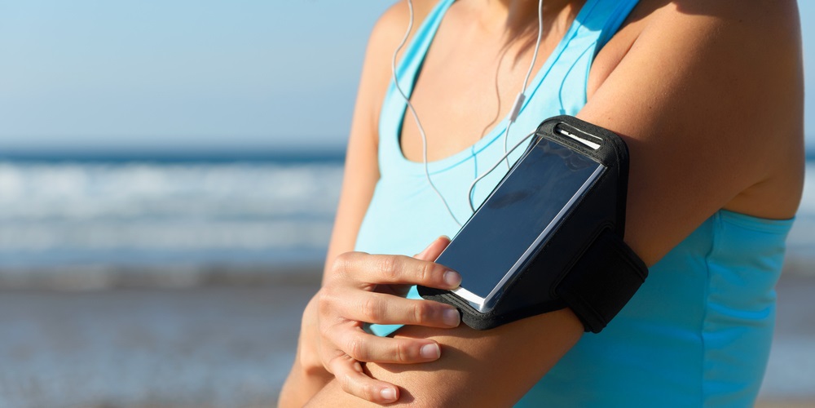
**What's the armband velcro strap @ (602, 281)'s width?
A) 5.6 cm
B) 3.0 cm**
A

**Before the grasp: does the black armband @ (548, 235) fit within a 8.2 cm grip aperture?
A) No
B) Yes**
A

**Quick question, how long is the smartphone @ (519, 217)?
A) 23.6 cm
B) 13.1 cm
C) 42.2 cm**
B

